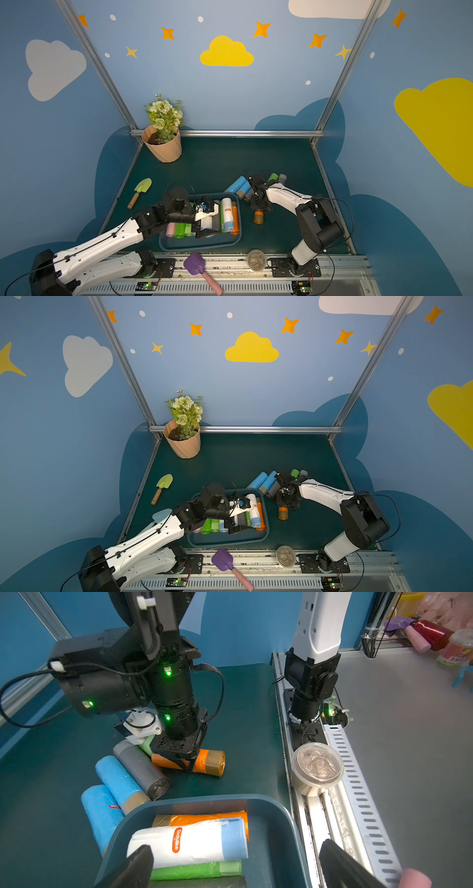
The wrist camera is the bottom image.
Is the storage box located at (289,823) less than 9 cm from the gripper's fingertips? no
